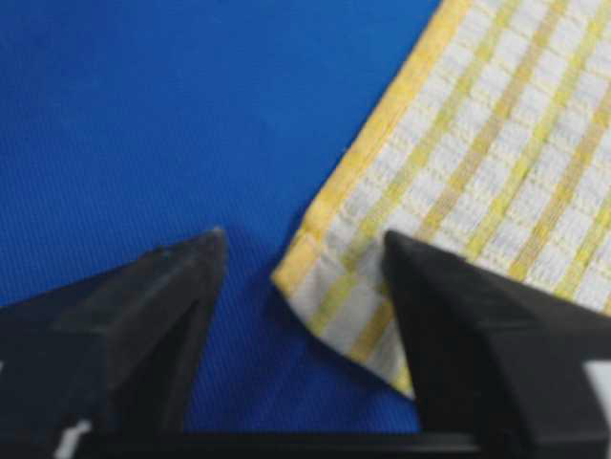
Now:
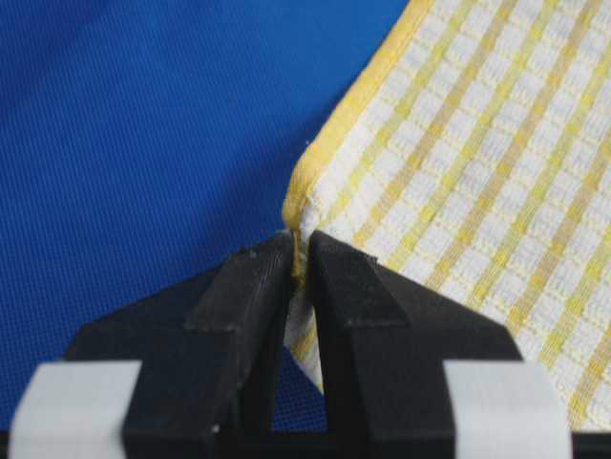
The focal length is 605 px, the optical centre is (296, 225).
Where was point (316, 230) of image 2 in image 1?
moved
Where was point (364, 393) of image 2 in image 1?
on the gripper
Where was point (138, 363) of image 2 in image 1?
on the gripper
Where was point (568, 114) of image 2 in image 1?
out of view
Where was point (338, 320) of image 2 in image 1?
on the gripper
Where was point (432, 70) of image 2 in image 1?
out of view
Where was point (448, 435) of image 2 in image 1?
on the gripper
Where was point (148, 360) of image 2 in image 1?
on the gripper
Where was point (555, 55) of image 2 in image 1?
out of view
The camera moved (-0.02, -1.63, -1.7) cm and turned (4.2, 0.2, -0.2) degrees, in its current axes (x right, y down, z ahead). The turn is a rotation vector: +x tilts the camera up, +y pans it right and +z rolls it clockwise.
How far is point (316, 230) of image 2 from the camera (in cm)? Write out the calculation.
In image 1: it moved, so can't triangulate
Depth by eye ≈ 15.9 cm
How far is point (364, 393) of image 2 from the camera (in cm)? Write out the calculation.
In image 1: it moves with the camera, so can't triangulate
Depth by eye ≈ 7.4 cm
